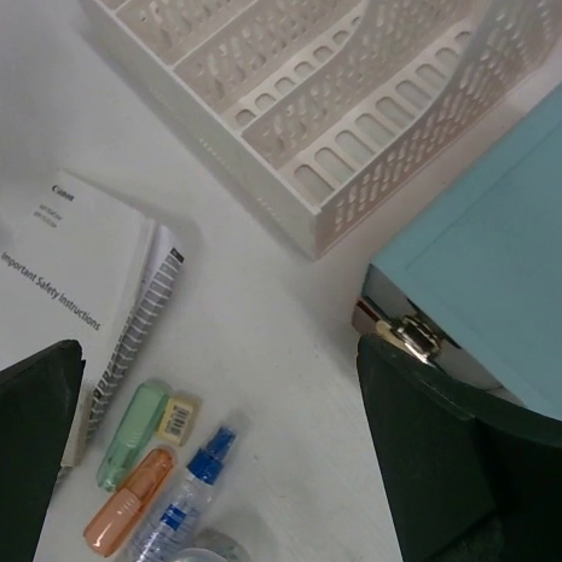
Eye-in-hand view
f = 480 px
> Is there more horizontal room between the teal box @ <497, 285> and the right edge of the photo than between it and the left edge?
a: yes b: no
b
> Which side of centre would the teal box @ <497, 285> appear on in a copy of this photo wrongly mirrored left-to-right twice, right or left?
a: left b: right
b
